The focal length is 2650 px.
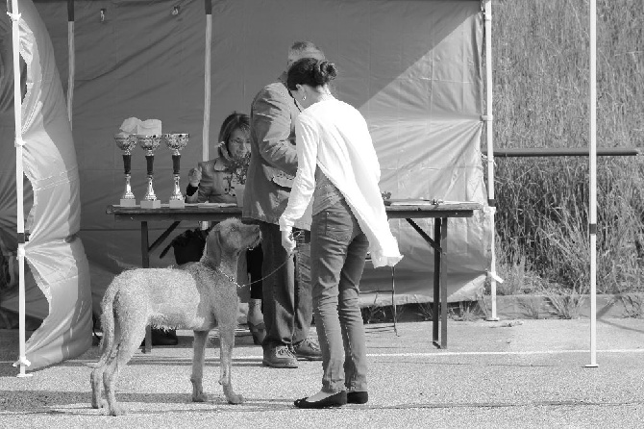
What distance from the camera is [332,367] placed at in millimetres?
14000

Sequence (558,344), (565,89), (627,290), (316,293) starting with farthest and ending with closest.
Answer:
1. (565,89)
2. (627,290)
3. (558,344)
4. (316,293)

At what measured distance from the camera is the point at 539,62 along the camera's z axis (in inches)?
1066

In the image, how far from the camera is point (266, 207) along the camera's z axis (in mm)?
16578

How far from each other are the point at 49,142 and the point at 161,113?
3.91 metres

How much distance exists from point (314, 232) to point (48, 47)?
4.20 meters

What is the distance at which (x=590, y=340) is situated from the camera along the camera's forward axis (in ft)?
57.0

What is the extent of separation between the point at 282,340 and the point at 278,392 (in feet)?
5.16

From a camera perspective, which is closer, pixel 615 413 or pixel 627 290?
pixel 615 413

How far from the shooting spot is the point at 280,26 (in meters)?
21.1

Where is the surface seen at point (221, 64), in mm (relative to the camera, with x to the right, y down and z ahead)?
(-800, -1191, 21078)

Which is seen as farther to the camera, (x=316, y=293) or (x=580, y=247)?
(x=580, y=247)

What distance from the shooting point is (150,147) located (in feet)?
61.4

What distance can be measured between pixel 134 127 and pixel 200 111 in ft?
7.61

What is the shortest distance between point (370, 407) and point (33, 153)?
3.44m

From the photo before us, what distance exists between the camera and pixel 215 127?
69.2 feet

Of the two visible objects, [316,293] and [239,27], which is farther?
[239,27]

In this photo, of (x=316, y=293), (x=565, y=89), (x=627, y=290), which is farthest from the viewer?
(x=565, y=89)

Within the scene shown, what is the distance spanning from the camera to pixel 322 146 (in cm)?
1392

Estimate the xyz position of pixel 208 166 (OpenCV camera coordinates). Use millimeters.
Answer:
(-834, -348, 19359)

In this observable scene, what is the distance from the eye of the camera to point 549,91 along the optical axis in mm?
26125

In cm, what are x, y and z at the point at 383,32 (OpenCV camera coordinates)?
(50, -146, 2119)

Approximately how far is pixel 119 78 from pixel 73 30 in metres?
0.54
